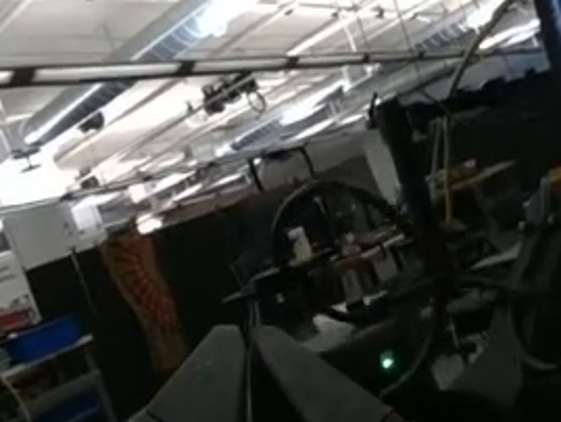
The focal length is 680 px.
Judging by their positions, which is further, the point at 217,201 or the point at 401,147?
the point at 217,201

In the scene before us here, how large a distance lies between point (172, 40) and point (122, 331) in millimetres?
2517

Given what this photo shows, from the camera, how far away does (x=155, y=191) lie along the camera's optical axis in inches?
218.97

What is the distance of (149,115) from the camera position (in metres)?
5.456

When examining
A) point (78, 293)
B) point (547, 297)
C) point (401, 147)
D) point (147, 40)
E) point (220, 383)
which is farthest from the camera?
point (78, 293)

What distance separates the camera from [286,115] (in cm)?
560.8

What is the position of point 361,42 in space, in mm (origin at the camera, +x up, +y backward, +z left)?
(1337, -5600, -627)

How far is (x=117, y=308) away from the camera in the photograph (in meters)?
5.673

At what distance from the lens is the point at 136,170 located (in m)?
5.531

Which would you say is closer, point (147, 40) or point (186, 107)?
point (147, 40)

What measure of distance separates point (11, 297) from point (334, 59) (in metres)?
3.205

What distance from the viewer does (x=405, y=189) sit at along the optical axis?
4.541 feet

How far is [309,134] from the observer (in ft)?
18.542

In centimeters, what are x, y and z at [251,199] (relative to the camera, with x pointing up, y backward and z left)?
(9.1, -565.5, 25.8)

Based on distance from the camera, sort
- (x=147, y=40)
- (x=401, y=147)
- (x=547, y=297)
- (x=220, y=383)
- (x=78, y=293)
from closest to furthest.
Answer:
(x=220, y=383) → (x=547, y=297) → (x=401, y=147) → (x=147, y=40) → (x=78, y=293)

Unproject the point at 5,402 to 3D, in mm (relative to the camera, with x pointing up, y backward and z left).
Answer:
(-975, -3259, 1402)

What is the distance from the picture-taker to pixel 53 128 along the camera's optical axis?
511.7 cm

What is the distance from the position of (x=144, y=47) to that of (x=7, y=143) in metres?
1.473

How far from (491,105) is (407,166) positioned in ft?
0.681

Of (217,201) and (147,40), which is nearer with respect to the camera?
(147,40)

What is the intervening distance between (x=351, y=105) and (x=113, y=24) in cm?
210.3

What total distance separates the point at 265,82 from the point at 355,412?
5.591m

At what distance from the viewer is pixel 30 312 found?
521.0 cm
